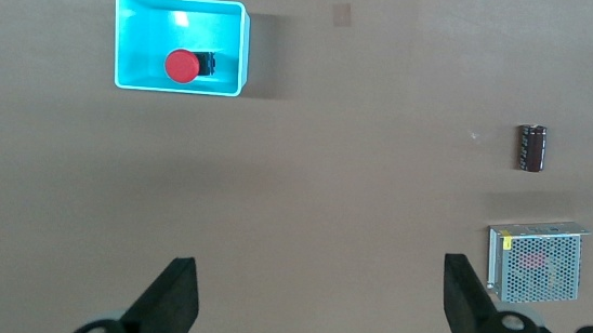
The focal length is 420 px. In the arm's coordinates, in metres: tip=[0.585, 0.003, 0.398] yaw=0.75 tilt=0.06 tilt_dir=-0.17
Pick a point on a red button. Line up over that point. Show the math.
Red button: at (182, 66)
Where the gripper would land: (330, 111)
Gap right in the picture ≈ -0.167 m
Gap up in the picture ≈ 0.068 m
Picture right, in the arm's axes = (cos(yaw), sin(yaw)) = (cos(0.75), sin(0.75)) = (0.732, 0.682)
Picture up, in the arm's axes = (-sin(yaw), cos(yaw)) = (-0.682, 0.732)
Move = gap right × picture right + gap up × picture up = -0.167 × (0.732, 0.682) + 0.068 × (-0.682, 0.732) = (-0.169, -0.064) m
Goal = tip + move = (0.585, 0.003) + (-0.169, -0.064) = (0.416, -0.061) m
Length of the move = √((-0.169)² + (-0.064)²) = 0.181 m
Lined up already (within 0.02 m)? 0.181 ≥ 0.02, so no
